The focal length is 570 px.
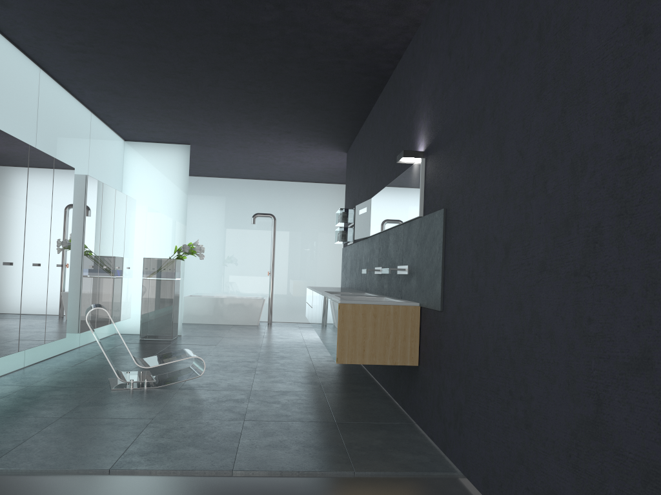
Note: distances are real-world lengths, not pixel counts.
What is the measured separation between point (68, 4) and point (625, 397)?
5.73m

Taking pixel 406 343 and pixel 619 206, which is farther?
pixel 406 343

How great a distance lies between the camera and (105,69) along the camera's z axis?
7231mm

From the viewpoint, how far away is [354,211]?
9947 millimetres

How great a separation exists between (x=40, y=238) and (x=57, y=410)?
2.28m

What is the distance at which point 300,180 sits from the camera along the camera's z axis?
49.6 feet

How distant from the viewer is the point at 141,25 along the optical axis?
5.86m

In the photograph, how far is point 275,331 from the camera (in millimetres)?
12755

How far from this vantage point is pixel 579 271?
8.05 ft

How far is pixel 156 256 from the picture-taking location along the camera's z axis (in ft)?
36.7

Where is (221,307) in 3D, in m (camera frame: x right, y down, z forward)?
(-2.66, 1.15, 13.90)

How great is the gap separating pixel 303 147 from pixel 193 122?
2.38m

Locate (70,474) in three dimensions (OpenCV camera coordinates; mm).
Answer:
(-1641, 1355, 3607)

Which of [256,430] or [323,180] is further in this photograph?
[323,180]

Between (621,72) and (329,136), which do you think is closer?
(621,72)

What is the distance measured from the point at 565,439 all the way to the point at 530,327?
593 mm

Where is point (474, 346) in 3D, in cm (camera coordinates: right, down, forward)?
(93, 56, 371)

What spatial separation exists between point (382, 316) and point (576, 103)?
9.39ft

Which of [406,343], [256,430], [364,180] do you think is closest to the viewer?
[256,430]

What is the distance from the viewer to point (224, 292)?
15.1 meters

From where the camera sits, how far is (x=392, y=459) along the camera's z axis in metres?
4.11

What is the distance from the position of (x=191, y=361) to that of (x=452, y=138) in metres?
5.30

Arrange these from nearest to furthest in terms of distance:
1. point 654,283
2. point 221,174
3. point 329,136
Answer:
point 654,283 < point 329,136 < point 221,174
